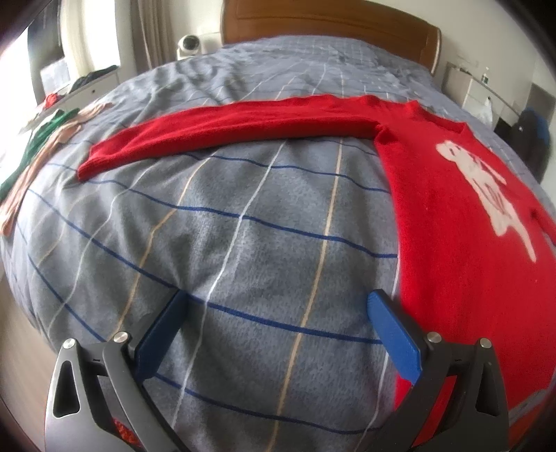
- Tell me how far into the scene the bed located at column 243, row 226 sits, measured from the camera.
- 11.6 cm
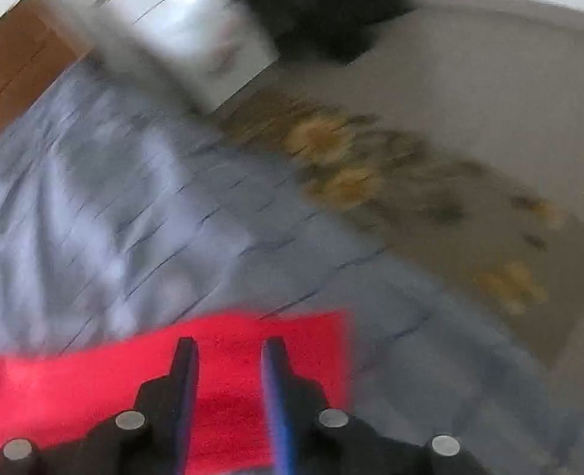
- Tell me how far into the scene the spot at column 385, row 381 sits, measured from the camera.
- 15.3 cm
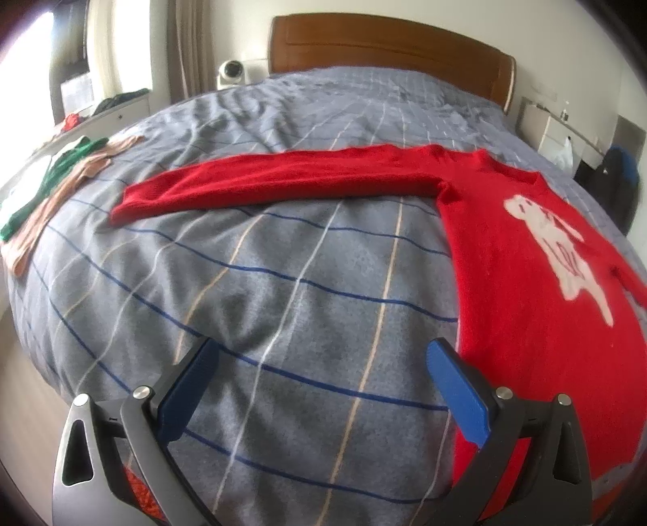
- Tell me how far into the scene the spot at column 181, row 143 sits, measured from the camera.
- 30.9 cm
